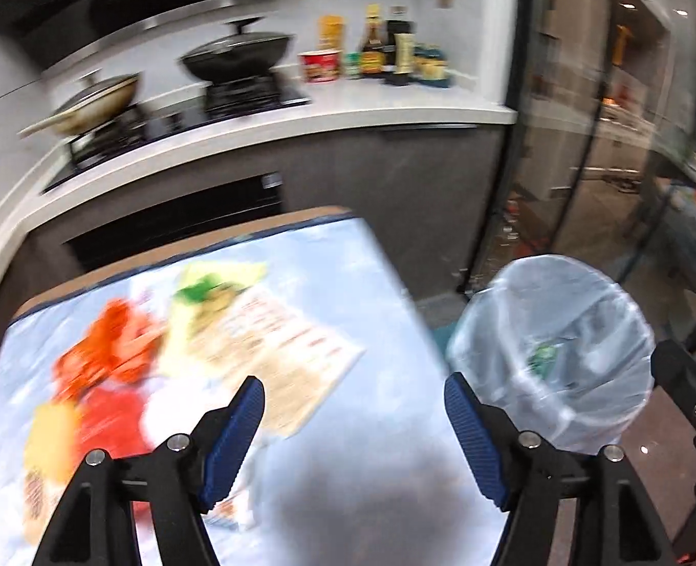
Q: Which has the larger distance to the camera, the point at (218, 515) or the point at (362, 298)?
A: The point at (362, 298) is more distant.
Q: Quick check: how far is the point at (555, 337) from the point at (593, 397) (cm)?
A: Estimated: 12.5 centimeters.
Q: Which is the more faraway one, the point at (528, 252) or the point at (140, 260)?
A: Looks like the point at (528, 252).
